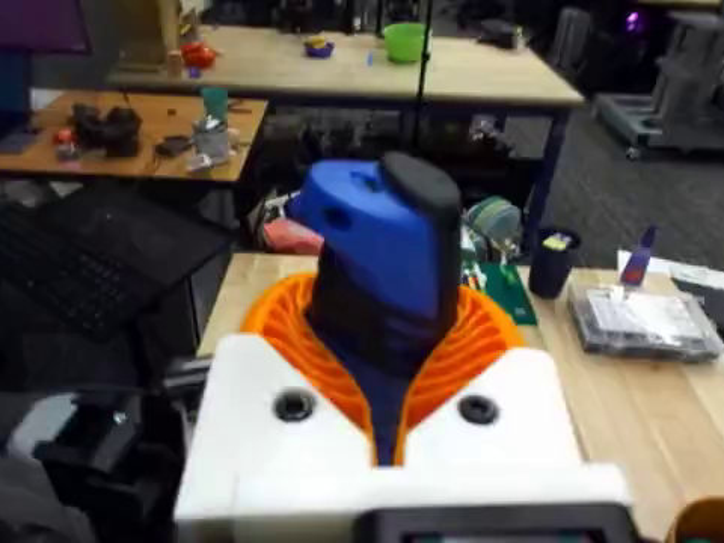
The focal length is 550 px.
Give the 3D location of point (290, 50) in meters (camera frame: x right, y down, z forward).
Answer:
(-0.342, -1.058, 2.626)

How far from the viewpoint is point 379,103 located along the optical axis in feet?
7.255

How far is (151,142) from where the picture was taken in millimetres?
1601

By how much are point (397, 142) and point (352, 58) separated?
24.92 inches

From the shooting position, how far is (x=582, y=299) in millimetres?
865

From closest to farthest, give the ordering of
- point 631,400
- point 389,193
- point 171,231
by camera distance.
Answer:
point 389,193 → point 631,400 → point 171,231

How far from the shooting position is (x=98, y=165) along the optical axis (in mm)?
1459

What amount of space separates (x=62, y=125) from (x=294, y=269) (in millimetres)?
1137

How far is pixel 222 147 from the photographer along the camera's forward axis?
148.9 centimetres

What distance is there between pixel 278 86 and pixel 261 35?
839mm

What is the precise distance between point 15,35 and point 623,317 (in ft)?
5.865

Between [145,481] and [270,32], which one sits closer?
[145,481]

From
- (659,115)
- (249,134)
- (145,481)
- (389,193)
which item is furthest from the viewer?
(659,115)

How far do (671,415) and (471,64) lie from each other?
2.255 meters

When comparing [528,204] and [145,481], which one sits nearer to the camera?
[145,481]

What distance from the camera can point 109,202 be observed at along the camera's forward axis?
1.073 m

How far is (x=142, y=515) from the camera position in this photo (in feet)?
1.258

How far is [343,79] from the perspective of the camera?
2285mm

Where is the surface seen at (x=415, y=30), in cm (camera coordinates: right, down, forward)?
(25.3, -113.8, 258.7)

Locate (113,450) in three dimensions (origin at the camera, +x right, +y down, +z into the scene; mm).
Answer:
(-175, 126, 393)

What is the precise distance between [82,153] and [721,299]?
5.557 ft

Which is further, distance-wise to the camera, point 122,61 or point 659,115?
point 659,115

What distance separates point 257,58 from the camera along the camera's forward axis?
247.1 cm
